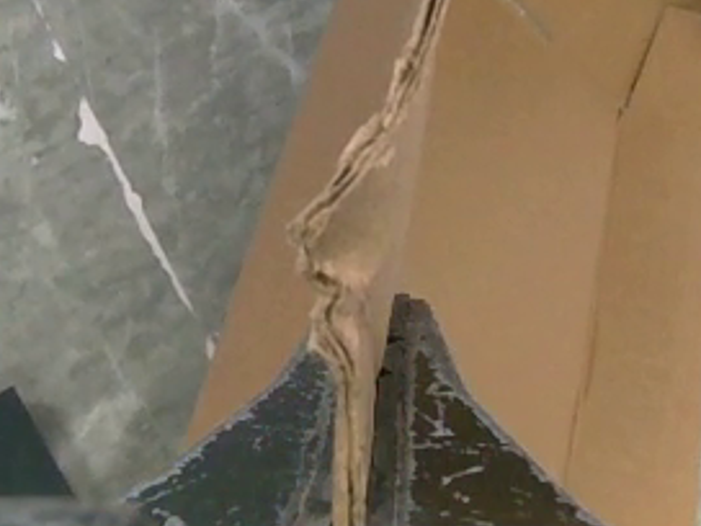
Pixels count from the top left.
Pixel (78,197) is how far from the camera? About 45.6 centimeters.
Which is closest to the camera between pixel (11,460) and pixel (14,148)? Pixel (11,460) is nearer.
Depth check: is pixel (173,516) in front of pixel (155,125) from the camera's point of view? yes
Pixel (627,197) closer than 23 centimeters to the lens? no
